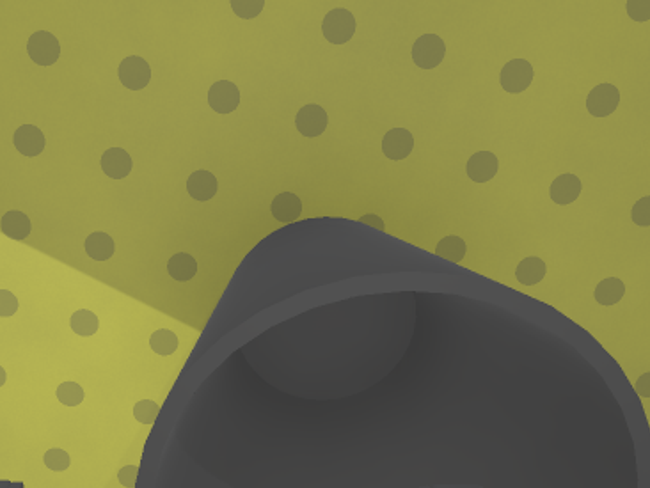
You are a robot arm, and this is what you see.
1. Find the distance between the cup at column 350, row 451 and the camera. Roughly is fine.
19 centimeters
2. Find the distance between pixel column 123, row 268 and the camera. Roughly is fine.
20 centimeters
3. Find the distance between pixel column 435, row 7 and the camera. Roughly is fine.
19 centimeters
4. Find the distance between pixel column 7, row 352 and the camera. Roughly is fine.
20 centimeters
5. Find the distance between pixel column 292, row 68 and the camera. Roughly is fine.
19 centimeters
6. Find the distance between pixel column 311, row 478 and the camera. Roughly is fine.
17 centimeters
